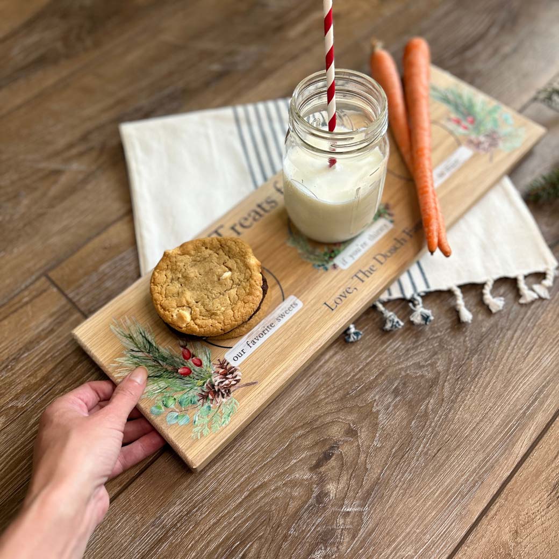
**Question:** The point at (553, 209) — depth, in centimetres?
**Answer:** approx. 70.2 cm

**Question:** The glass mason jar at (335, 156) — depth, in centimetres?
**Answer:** approx. 58.2 cm

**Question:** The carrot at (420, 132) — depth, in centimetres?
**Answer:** approx. 68.2 cm

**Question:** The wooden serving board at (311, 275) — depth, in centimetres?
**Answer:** approx. 63.9 cm

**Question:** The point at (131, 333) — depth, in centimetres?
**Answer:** approx. 61.3 cm

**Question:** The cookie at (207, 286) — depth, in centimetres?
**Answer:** approx. 59.8 cm

